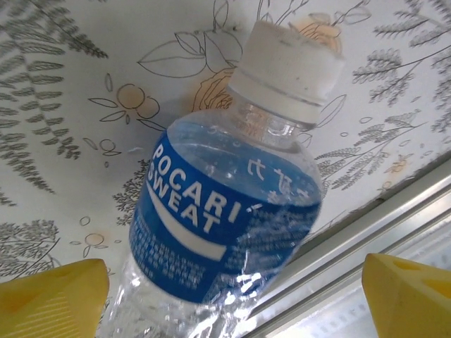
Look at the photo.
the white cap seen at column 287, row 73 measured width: 3 centimetres
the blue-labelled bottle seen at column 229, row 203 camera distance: 7 centimetres
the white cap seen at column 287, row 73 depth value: 7 centimetres
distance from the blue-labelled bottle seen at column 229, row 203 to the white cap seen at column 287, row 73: 4 centimetres
